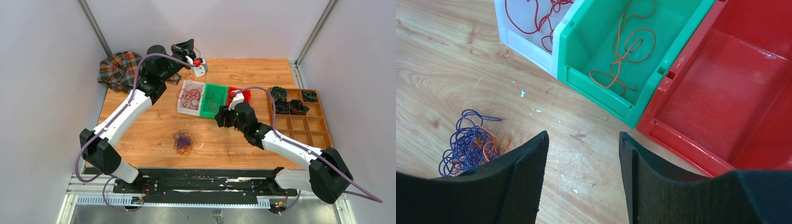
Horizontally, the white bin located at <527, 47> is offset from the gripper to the left.
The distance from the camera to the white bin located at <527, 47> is 11.0 inches.
